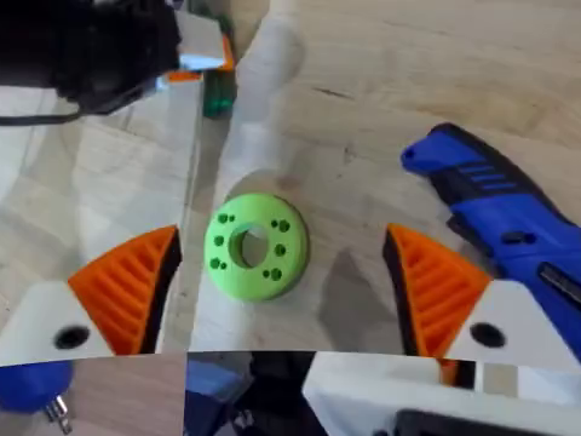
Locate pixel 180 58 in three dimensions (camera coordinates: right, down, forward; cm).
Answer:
(-8.1, -11.7, 32.0)

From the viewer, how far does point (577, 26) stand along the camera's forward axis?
0.301 m

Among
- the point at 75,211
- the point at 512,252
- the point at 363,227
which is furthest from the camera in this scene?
the point at 75,211

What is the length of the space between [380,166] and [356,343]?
13.4 centimetres

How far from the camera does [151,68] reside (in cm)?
30.2

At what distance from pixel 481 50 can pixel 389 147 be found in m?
0.092

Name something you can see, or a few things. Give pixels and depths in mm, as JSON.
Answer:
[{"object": "screwdriver", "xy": [522, 241], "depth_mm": 265}, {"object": "lime disc", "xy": [257, 245], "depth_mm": 370}]

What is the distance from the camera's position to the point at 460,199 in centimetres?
28.5

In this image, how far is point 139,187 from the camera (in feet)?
1.434

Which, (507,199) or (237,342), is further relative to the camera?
(237,342)

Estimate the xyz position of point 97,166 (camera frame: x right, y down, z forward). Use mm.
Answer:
(-208, -55, 465)

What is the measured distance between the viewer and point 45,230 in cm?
48.5

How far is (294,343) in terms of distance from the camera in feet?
1.156

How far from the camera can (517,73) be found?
31.2 centimetres

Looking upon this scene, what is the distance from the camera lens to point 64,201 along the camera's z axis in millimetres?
478

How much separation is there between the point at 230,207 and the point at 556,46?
0.259 m

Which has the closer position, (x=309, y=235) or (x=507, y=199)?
(x=507, y=199)

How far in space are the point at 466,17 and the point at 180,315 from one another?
1.101 feet
